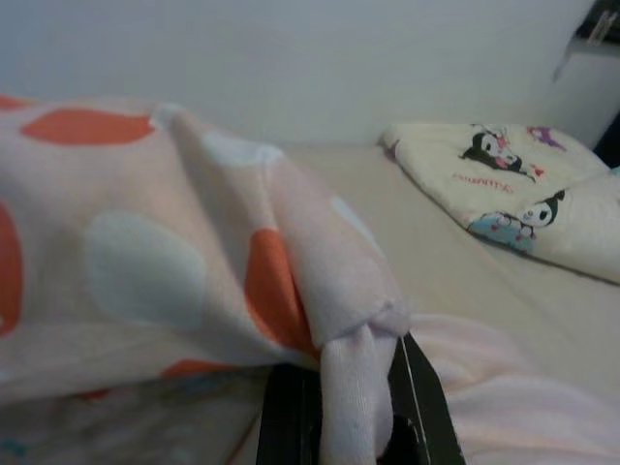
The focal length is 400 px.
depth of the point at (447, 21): 91.3 centimetres
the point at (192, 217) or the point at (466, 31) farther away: the point at (466, 31)
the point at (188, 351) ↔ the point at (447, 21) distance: 104.9 centimetres
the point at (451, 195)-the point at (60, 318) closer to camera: the point at (60, 318)
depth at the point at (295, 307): 6.6 centimetres
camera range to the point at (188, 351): 6.8 centimetres
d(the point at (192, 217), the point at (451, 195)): 88.6 centimetres
